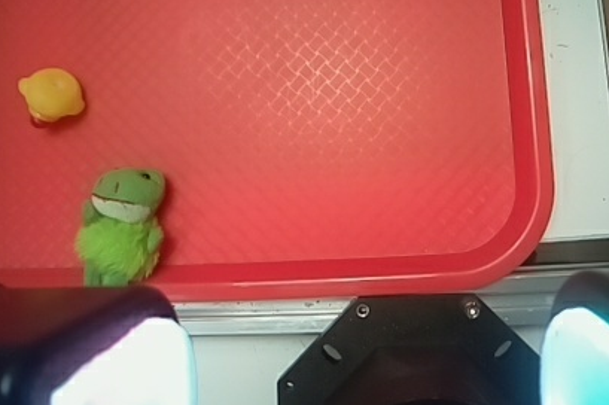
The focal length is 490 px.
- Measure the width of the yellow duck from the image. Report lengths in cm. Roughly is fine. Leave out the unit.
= 3
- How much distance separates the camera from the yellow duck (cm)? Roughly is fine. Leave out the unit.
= 30
